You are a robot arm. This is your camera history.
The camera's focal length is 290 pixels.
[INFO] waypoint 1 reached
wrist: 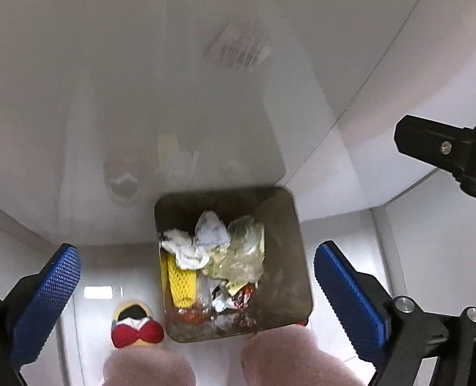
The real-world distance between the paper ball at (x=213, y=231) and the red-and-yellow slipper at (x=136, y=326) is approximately 35.2 centimetres.
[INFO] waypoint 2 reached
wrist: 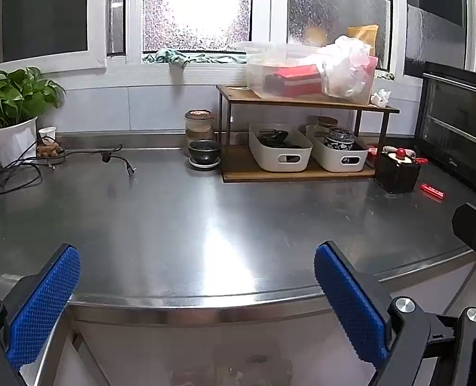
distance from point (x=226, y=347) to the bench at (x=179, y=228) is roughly 22.8 centimetres
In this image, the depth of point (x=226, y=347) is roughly 44.4 centimetres.
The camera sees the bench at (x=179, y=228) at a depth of 49.7 centimetres.
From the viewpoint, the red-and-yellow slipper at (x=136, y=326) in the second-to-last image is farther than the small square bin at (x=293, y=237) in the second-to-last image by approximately 15.9 centimetres.
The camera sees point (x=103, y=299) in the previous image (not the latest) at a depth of 60.1 centimetres.
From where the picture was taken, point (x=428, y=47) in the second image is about 83.9 centimetres away.
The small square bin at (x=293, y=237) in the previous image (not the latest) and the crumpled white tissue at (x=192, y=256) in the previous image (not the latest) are 14.5 centimetres apart.
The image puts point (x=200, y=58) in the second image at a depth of 75.3 centimetres.
